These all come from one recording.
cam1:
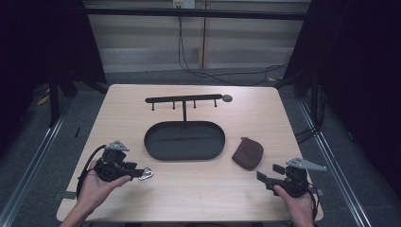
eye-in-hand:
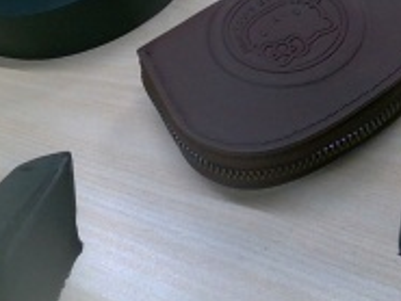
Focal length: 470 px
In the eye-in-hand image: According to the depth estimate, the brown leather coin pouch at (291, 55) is eighteen centimetres from the camera.
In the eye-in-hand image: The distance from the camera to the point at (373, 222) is sixteen centimetres.
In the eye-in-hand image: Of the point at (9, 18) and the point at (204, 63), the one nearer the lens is the point at (204, 63).
